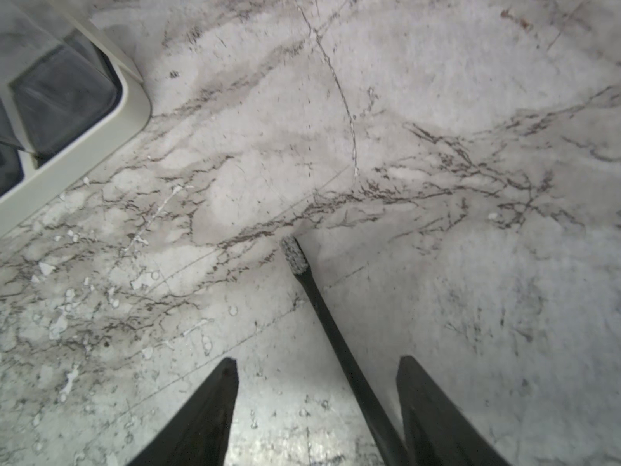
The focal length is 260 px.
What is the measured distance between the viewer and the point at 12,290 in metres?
0.17

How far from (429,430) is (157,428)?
0.14 meters

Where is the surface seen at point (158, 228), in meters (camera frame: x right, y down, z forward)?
(-0.094, -0.003, 0.164)

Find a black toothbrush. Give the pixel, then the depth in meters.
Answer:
[330, 323], 0.136 meters

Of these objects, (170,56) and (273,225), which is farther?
(170,56)

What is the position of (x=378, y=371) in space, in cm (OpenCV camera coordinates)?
(3.4, 6.4, 13.0)

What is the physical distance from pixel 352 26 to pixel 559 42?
120 mm

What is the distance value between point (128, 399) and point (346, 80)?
21.5 cm

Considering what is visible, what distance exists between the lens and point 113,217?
0.17 metres

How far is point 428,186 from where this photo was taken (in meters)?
0.14

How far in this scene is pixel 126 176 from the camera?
17.4 cm

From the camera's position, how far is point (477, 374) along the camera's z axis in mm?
122

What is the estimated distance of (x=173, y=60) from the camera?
0.19 metres

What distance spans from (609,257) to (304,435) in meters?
0.17

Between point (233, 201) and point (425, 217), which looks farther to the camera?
point (233, 201)

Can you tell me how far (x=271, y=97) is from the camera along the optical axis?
0.17 m

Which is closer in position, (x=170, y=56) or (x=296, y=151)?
(x=296, y=151)

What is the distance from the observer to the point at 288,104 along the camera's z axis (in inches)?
6.47
